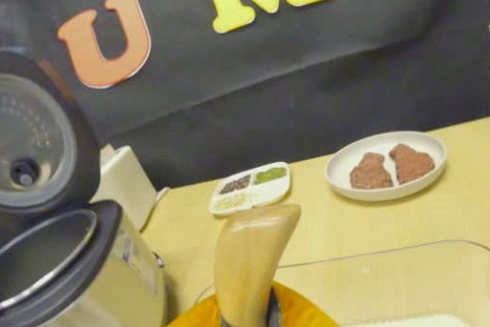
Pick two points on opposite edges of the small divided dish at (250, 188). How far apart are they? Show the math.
Actual size: about 17.1 cm
Opposite edges: (211, 200), (291, 178)
Apparent size = sqrt((291 - 211)^2 + (200 - 178)^2) = 83 px
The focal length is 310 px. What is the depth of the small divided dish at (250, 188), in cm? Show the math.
Distance = focal length * actual size / apparent size = 310 * 17.1 / 83 = 63.9 cm
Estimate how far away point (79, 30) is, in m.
0.788
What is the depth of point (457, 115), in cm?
64.6
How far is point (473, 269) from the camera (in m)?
0.253
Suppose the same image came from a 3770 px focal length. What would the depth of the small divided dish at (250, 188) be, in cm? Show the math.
Distance = focal length * actual size / apparent size = 3770 * 17.1 / 83 = 776.7 cm
